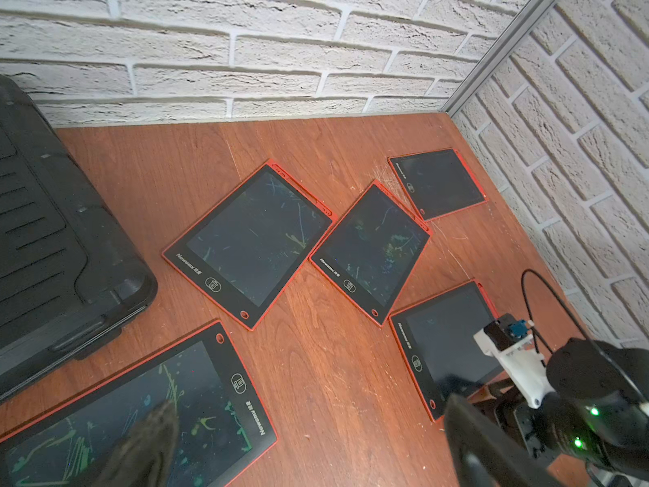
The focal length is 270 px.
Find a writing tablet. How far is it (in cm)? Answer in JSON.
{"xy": [366, 256], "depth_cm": 43.9}
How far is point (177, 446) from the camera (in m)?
0.271
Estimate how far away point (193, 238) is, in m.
0.356
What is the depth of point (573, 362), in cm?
24.6
